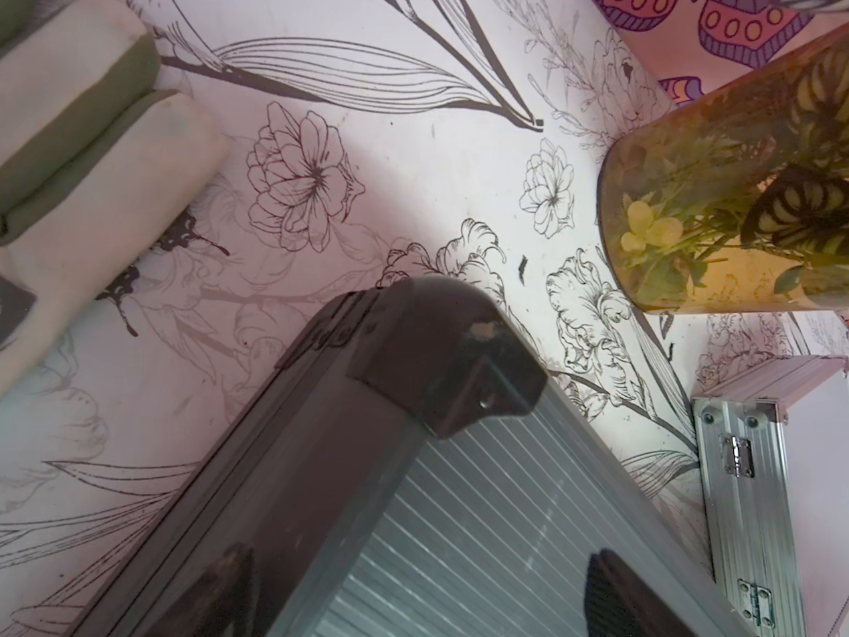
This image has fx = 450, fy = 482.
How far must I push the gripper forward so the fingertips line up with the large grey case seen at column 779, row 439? 21.3 centimetres
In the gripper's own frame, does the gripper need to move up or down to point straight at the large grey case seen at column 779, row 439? down
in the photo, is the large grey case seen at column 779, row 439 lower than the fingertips no
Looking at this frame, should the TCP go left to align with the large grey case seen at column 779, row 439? no
